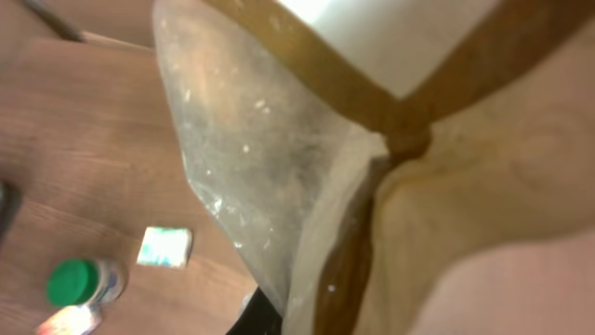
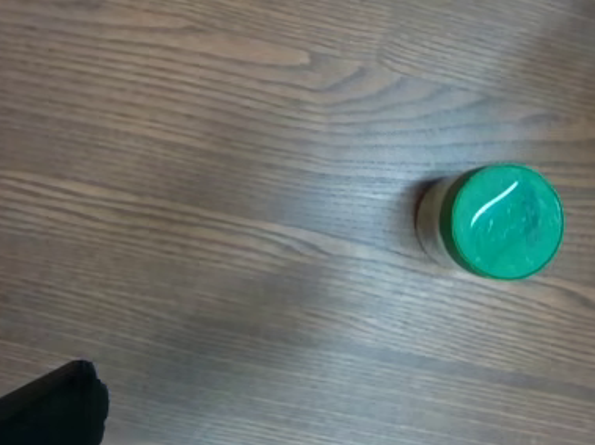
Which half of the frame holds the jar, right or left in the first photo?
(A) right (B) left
(B)
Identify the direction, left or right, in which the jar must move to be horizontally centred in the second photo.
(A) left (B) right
(A)
